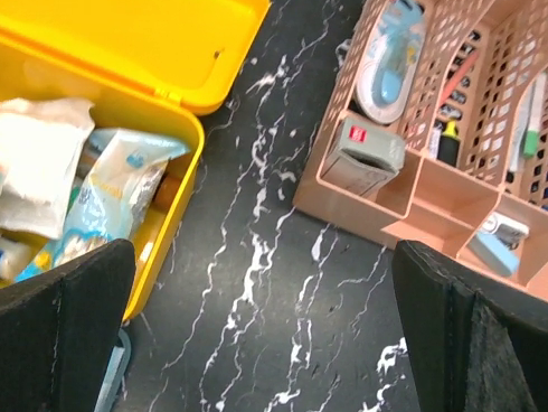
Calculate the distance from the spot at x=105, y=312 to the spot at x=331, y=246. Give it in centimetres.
~33.2 cm
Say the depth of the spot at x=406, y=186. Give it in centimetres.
~38.4 cm
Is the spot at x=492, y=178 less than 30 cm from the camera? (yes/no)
no
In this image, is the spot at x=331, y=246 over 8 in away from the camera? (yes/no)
yes
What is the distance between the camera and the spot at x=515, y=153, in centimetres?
~49.5 cm
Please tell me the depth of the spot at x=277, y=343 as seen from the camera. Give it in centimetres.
~40.7 cm
